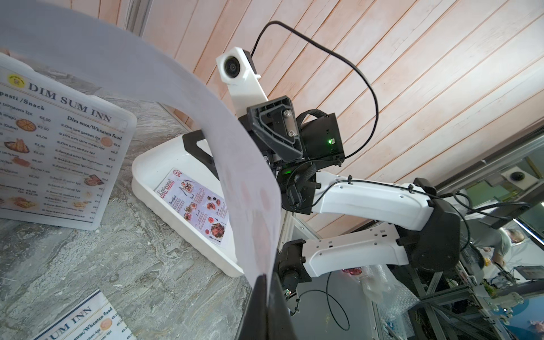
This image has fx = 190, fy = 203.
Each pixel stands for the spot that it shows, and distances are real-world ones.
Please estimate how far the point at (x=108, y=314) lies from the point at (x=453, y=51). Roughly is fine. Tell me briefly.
approx 35 inches

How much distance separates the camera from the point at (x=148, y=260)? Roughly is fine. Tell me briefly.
Roughly 14 inches from the viewpoint.

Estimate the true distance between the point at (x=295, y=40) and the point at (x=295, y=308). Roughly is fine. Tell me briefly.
It's about 27 inches.

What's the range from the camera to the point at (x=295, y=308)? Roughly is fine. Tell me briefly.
The depth is 20 inches.

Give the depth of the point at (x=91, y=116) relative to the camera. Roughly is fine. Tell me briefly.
About 10 inches.

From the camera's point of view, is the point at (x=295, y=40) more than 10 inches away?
yes

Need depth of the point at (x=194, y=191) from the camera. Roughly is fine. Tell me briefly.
The depth is 20 inches.

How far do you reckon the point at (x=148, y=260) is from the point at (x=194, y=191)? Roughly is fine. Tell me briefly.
7 inches

